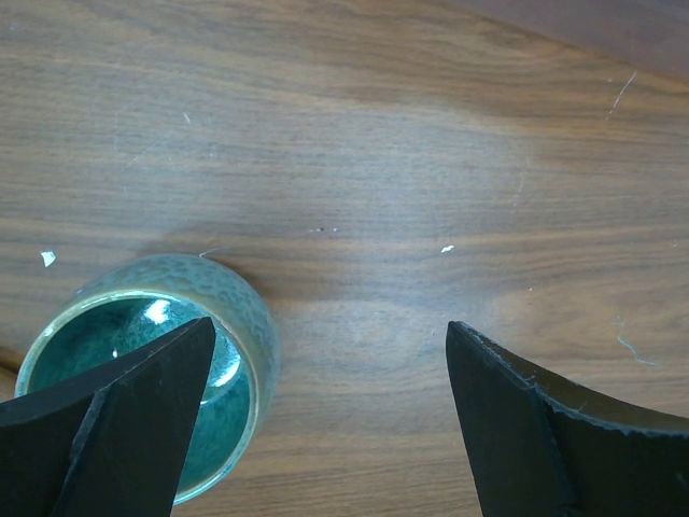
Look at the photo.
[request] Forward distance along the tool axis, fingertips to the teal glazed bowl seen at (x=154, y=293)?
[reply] about 1.8cm
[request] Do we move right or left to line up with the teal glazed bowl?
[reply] left
